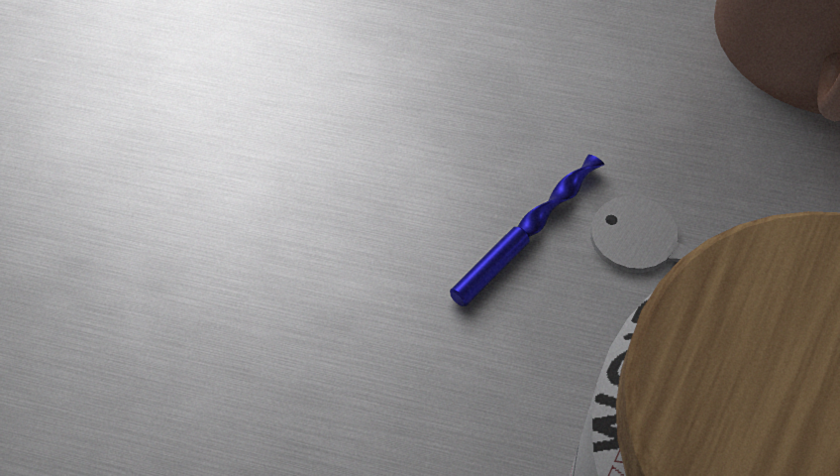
Operator: farther from camera: pixel <655, 414> or pixel <606, 45>?
Robot: pixel <606, 45>
Operator: what's the real distance pixel <592, 428> to pixel <655, 414>
Report lengths in inches.
Robot: 0.9
Operator: Assess if pixel <773, 221> is at a larger distance from the camera than pixel <579, 183>.
Robot: no
Operator: Depth reading at pixel <812, 223>? Report lengths in inches.
Robot: 7.9
Operator: Please give distance of pixel <812, 223> from pixel <773, 221>. Report lengths in inches.
Robot: 0.3
